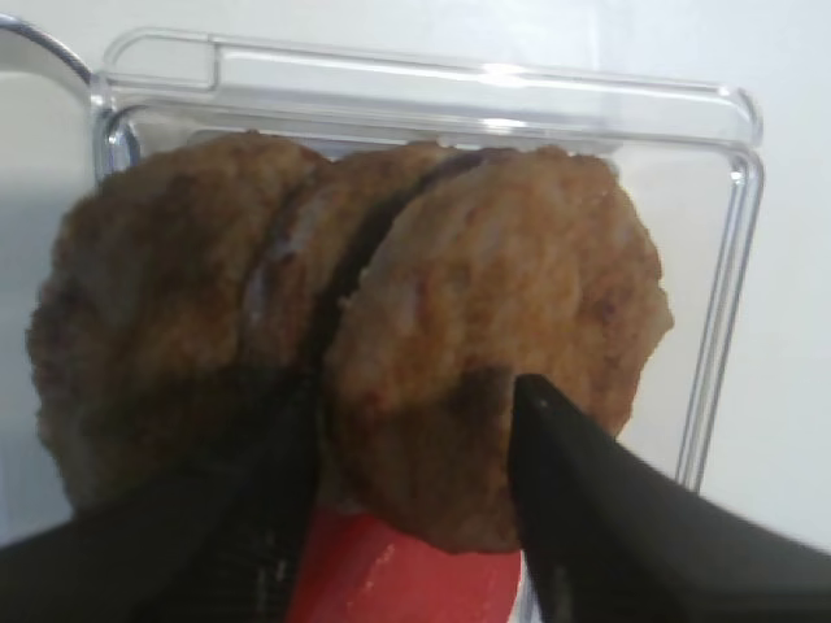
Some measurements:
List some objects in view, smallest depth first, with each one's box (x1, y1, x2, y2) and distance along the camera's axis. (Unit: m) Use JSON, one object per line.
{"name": "brown meat patty", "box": [27, 134, 329, 509], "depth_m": 0.107}
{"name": "brown meat patty", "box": [326, 148, 673, 552], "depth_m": 0.118}
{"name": "brown meat patty", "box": [245, 143, 457, 370], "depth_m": 0.122}
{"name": "red plastic object", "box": [288, 510, 521, 623], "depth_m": 0.157}
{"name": "clear plastic container", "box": [69, 30, 762, 488], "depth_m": 0.187}

